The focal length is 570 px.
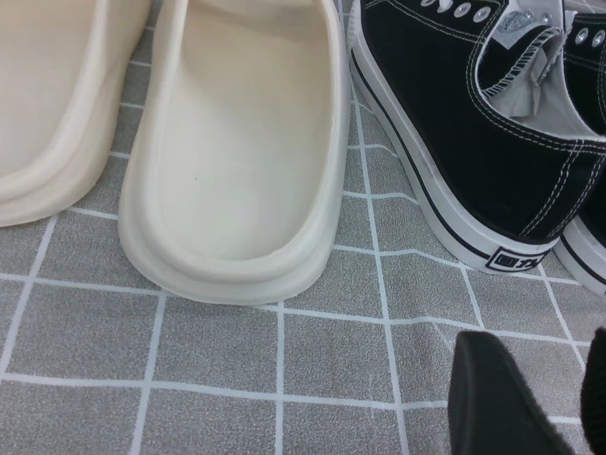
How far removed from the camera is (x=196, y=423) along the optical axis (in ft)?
0.650

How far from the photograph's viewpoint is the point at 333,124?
0.269 m

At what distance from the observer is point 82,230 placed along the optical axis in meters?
0.239

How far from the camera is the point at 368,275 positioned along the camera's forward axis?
26.5cm

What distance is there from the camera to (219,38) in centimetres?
31.0

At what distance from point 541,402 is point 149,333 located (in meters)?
0.167

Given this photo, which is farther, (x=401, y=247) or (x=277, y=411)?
(x=401, y=247)

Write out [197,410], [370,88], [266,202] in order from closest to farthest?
[197,410] < [266,202] < [370,88]

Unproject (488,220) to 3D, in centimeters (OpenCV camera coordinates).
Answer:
(9.0, -0.3, 27.3)

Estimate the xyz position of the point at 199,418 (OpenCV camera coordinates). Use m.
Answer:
(-0.036, 0.067, 0.200)

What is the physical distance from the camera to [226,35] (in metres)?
0.312

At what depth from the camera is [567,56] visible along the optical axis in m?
0.300

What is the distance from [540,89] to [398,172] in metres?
0.086

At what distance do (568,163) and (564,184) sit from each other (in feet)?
0.034

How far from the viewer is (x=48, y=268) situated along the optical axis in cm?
22.3

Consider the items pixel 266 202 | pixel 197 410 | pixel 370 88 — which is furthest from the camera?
pixel 370 88

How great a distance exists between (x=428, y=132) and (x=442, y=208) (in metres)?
0.042

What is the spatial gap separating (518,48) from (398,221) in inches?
4.23

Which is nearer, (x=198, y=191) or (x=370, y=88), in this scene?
(x=198, y=191)

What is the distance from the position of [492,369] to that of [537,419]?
1.3cm

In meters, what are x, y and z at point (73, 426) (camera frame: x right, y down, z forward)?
(-0.074, 0.064, 0.187)

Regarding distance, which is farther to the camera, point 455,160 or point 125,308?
point 455,160

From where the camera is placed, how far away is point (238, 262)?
21.4 centimetres
